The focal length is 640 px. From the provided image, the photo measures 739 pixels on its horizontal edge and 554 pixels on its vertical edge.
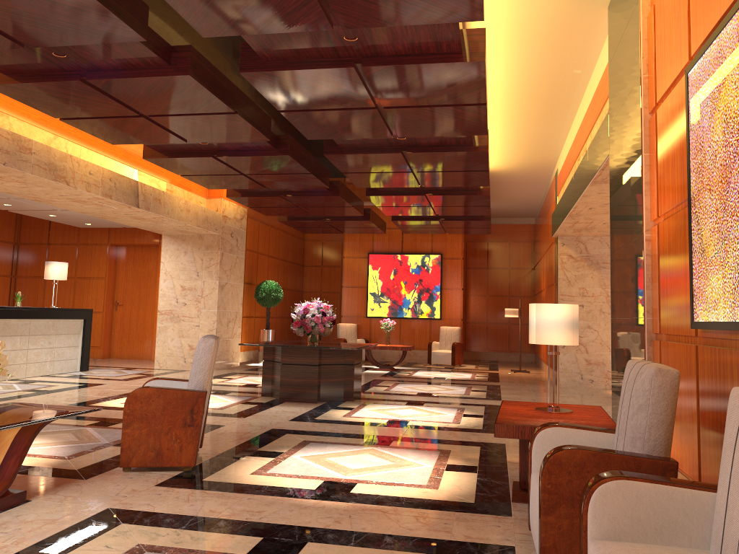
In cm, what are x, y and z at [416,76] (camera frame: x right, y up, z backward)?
(41, 155, -568)

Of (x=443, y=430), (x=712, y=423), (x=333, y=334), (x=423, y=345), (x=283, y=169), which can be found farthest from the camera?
(x=333, y=334)

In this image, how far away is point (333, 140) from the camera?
8523 mm

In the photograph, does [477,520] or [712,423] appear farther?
[477,520]

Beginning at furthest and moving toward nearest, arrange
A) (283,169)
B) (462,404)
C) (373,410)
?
(283,169)
(462,404)
(373,410)

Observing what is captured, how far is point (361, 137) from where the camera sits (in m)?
7.65

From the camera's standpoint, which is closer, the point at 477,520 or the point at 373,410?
the point at 477,520

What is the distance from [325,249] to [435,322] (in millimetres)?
4719

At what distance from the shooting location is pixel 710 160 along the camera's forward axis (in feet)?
10.4

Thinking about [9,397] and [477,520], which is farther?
[9,397]

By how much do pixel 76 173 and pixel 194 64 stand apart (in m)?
3.57

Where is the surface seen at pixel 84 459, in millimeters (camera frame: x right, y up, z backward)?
(-2178, -1590, -4892)

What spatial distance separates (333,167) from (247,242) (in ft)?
11.3

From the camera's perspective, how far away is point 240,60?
5719 millimetres

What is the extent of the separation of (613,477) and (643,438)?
61 cm

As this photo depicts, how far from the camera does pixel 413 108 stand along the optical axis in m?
6.55

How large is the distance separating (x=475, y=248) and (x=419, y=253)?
8.75 feet

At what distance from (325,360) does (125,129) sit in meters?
3.85

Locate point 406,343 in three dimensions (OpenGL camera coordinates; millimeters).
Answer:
(977, -2428, -16814)

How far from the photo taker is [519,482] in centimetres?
437

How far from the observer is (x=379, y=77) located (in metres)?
5.73

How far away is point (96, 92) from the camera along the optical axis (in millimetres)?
6342

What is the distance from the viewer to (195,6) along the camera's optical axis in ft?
14.8
